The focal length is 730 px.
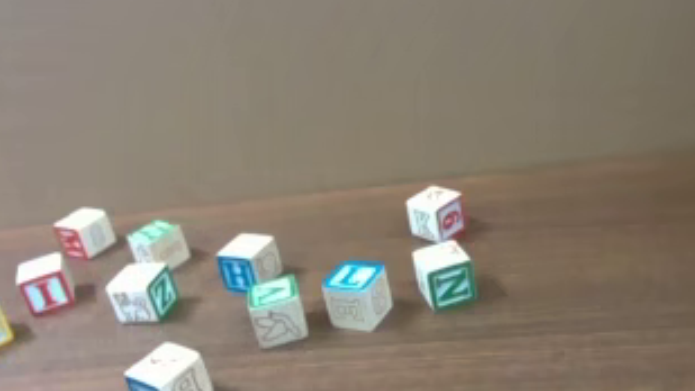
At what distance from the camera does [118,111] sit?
664 millimetres

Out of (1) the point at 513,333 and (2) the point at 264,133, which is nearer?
(1) the point at 513,333

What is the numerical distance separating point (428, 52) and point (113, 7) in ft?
0.846

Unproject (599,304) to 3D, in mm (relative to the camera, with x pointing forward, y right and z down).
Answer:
(419, 151, 65)

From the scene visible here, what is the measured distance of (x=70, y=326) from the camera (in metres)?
0.535

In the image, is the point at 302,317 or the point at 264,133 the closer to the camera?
the point at 302,317

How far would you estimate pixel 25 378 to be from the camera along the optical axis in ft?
1.600

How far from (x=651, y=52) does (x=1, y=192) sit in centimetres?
59.4

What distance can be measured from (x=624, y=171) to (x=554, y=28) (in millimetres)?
128

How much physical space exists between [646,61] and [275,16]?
0.300 metres

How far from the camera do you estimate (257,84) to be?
0.629m

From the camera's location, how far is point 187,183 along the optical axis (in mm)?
686

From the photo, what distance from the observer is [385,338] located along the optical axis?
438 millimetres

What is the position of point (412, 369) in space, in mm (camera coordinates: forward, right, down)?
(406, 37, 97)

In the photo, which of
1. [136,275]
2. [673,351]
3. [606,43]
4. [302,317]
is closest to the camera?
[673,351]

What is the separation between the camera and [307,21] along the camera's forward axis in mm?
596

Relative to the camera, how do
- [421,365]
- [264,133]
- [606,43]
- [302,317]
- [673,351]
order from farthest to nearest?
[264,133]
[606,43]
[302,317]
[421,365]
[673,351]

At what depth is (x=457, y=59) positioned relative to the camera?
0.586 meters

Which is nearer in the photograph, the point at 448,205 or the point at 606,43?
the point at 448,205

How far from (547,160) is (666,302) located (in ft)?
0.743

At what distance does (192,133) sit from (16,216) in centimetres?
20.4

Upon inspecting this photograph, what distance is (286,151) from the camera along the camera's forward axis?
0.653 meters

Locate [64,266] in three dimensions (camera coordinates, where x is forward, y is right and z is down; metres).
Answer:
(0.570, -0.205, 0.052)
